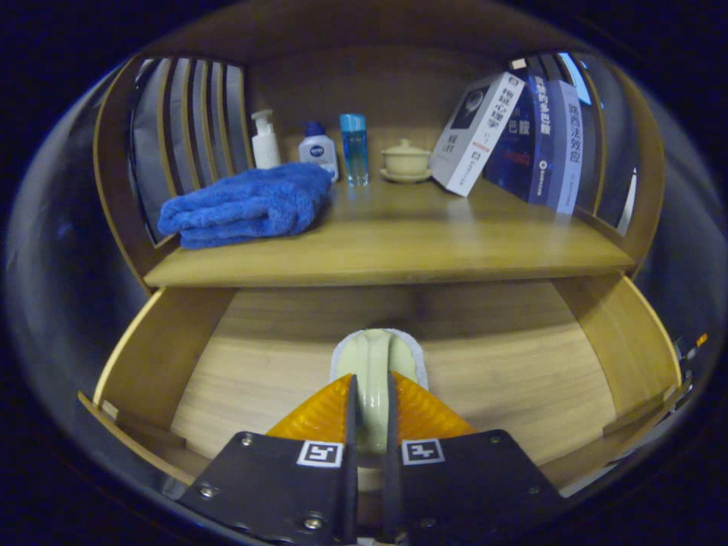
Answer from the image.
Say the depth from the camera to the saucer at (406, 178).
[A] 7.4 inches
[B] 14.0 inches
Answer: B
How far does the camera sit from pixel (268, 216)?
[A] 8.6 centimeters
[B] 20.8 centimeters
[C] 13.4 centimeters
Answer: B
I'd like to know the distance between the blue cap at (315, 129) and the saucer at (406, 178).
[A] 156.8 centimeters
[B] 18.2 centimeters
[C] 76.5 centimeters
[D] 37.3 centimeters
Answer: B
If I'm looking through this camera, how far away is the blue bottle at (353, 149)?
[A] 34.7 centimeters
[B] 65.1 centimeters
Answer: A
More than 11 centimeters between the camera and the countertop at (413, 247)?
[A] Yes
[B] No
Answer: A
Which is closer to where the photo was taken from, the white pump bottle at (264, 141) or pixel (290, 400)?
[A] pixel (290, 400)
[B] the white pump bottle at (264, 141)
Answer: A
